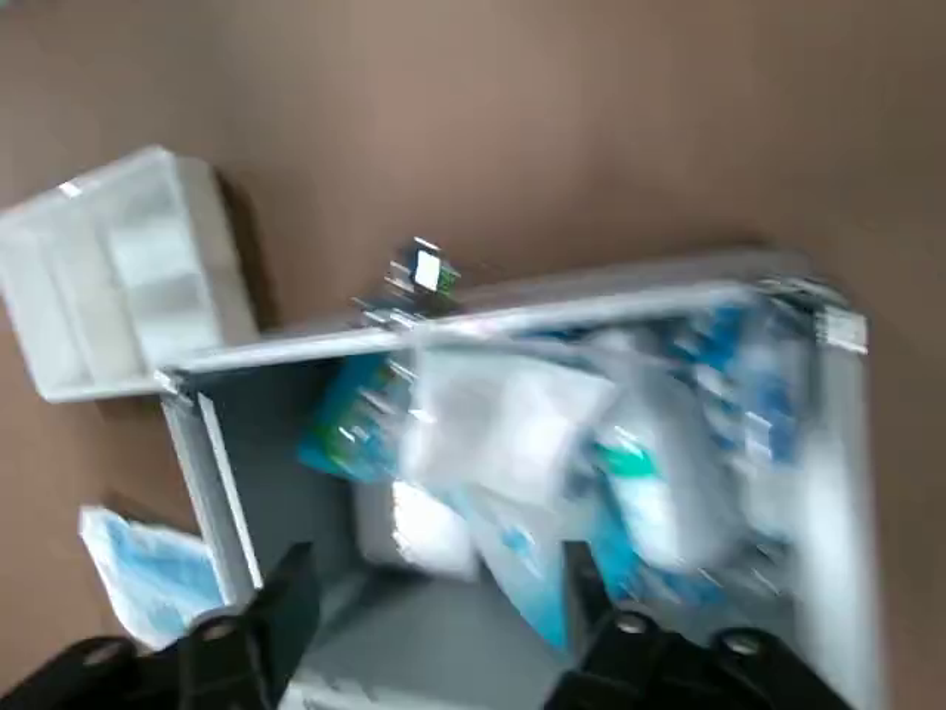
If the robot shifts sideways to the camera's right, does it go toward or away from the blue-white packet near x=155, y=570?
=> away from
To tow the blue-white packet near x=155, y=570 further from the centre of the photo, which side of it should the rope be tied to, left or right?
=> left
